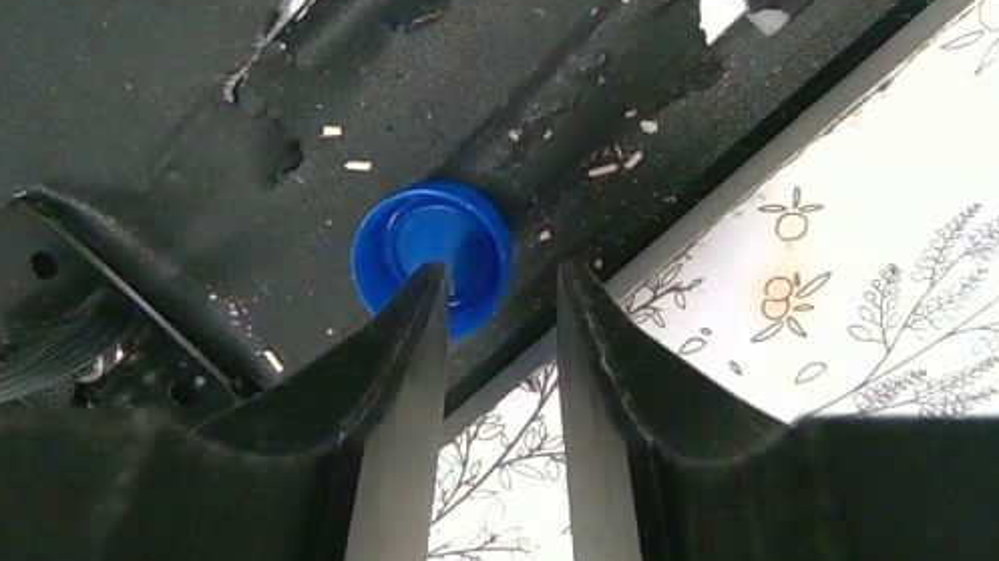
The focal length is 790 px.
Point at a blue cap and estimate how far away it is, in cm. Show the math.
Position in the image: (431, 222)
Edge pixels: (357, 230), (509, 277)
Size in the image = √((509 - 357)² + (277 - 230)²) = 159 px
True size ≈ 3.1 cm
Depth = focal length · true size / size in the image = 790 · 3.1 / 159 = 15.4 cm
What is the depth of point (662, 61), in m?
0.15
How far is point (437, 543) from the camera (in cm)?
17.7
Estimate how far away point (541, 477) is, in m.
0.17
